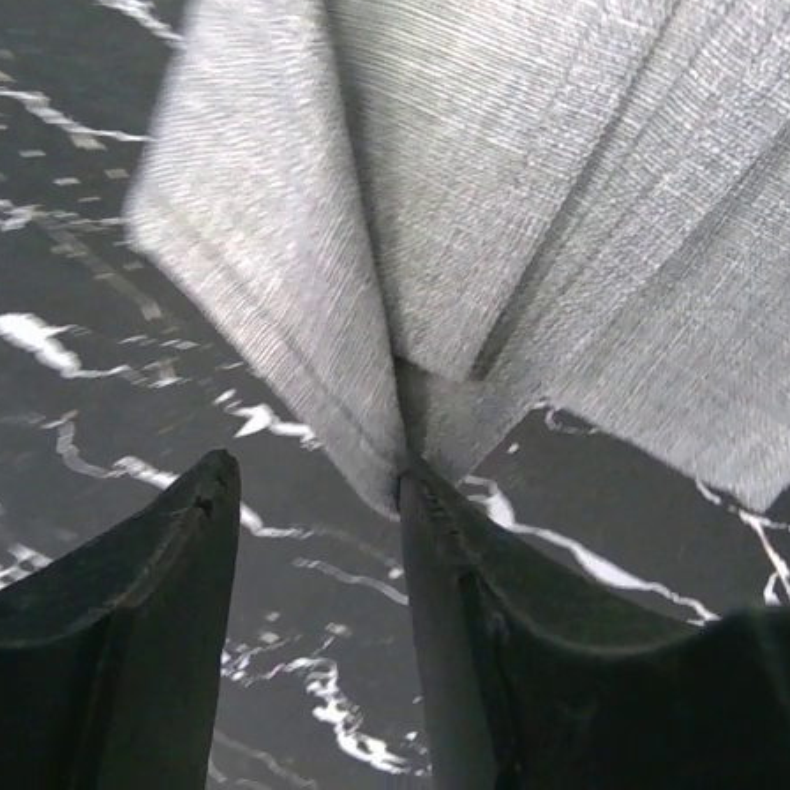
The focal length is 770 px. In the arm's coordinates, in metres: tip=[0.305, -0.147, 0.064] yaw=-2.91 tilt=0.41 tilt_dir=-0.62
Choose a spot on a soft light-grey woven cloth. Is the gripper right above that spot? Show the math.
Soft light-grey woven cloth: pixel (619, 180)
Where the gripper would land: (333, 427)
Gap right in the image ≈ 0.047 m
Gap up in the image ≈ 0.052 m
Image right, in the arm's axes = (cos(yaw), sin(yaw)) = (cos(-2.91), sin(-2.91)) = (-0.973, -0.230)
Image up, in the arm's axes = (-sin(yaw), cos(yaw)) = (0.230, -0.973)
Move = gap right · image right + gap up · image up = 0.047 · (-0.973, -0.230) + 0.052 · (0.230, -0.973) = (-0.034, -0.061) m
Target = tip + move = (0.305, -0.147) + (-0.034, -0.061) = (0.271, -0.208) m
Distance to move = √((-0.034)² + (-0.061)²) = 0.070 m
Lined up (within 0.02 m)? 0.070 ≥ 0.02, so no
